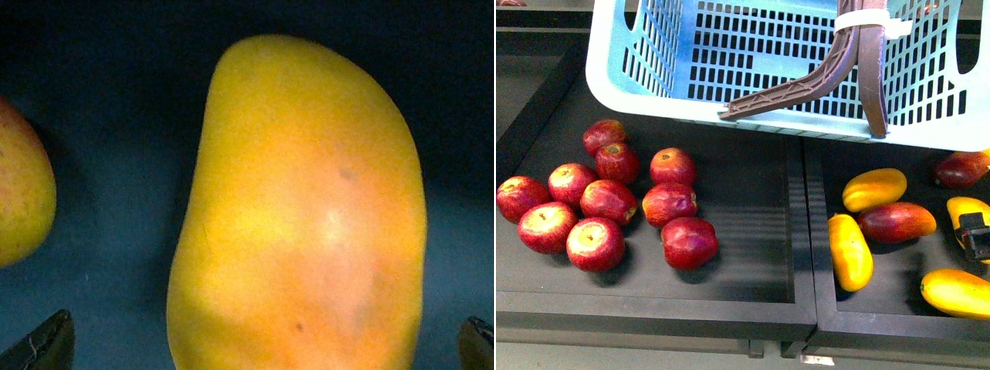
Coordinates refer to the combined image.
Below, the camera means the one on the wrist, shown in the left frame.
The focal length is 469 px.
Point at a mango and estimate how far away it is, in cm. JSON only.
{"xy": [297, 233], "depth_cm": 9.6}
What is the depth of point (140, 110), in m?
0.157
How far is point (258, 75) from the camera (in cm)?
10.6
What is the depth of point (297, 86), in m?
0.103
